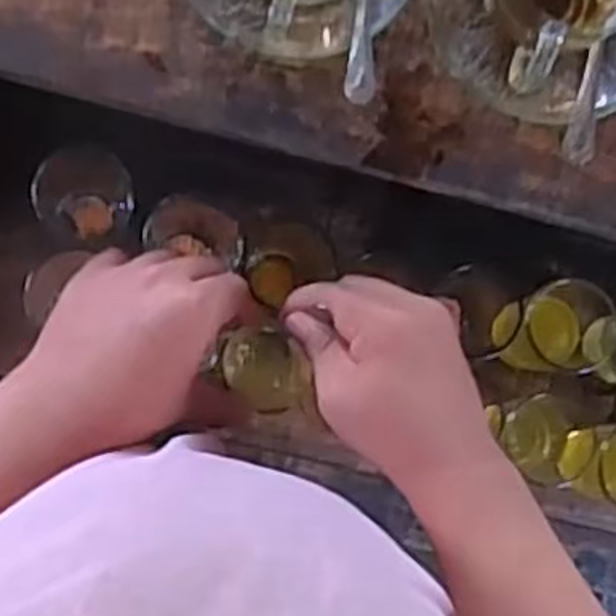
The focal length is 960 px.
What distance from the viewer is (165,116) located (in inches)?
20.90

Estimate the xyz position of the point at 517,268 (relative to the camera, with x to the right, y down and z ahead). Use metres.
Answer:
(0.147, -0.027, 0.698)

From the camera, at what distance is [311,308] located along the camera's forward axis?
0.548 metres

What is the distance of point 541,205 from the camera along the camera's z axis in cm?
55.5

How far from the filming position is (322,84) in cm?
54.2

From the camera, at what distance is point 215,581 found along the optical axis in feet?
1.145

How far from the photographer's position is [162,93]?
1.731 feet

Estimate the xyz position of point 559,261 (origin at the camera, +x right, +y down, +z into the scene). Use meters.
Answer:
(0.176, -0.032, 0.702)

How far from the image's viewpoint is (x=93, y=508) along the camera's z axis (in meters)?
0.404

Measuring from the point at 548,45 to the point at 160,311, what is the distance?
23.6cm

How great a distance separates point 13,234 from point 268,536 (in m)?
0.335

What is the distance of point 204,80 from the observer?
533 millimetres

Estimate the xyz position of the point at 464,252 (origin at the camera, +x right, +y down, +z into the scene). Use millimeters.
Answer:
(109, -38, 693)

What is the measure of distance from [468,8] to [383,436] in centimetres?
24.0

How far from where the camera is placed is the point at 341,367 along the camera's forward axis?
51.6 cm
